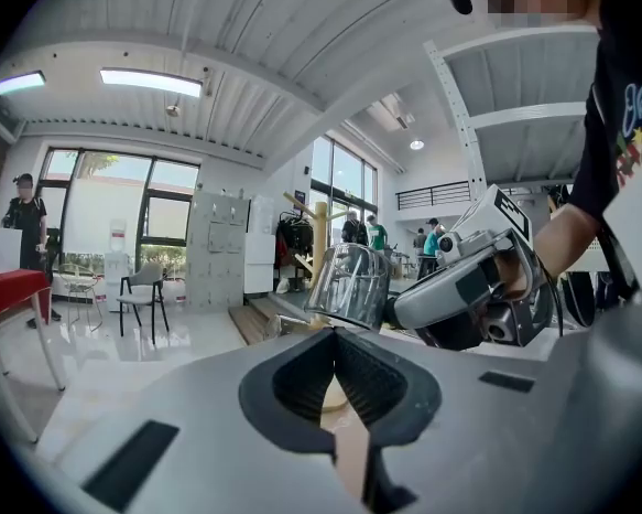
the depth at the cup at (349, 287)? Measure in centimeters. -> 10.3 cm or so.
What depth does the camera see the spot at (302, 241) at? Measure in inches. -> The depth is 119.7 in.
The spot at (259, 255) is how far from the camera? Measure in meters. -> Around 2.752 m.
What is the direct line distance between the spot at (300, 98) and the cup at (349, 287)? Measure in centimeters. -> Looks like 222.2 cm.
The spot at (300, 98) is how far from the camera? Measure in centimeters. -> It's 140.8 cm away.
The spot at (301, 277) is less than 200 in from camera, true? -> Yes
